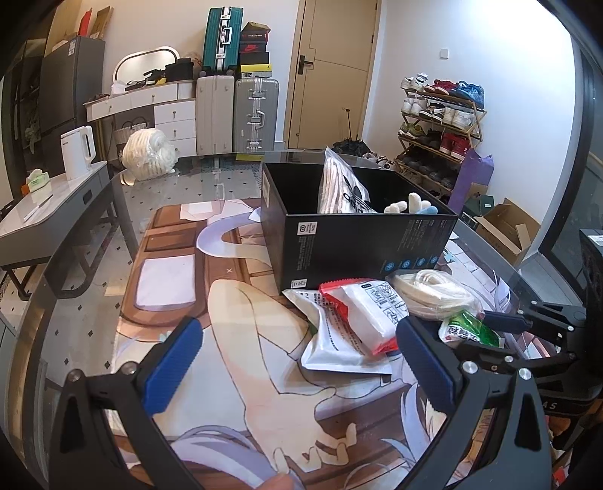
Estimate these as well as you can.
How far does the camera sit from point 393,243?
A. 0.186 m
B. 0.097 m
A. 0.186 m
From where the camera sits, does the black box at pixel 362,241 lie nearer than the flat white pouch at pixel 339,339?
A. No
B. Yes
A. No
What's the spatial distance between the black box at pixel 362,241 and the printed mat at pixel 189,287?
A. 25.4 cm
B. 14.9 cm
B. 14.9 cm
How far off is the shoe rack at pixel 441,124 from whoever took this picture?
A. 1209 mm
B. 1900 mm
A. 1209 mm
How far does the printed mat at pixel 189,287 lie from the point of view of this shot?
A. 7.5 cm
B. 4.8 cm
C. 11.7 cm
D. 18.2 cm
D. 18.2 cm
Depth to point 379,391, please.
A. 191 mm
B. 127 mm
B. 127 mm
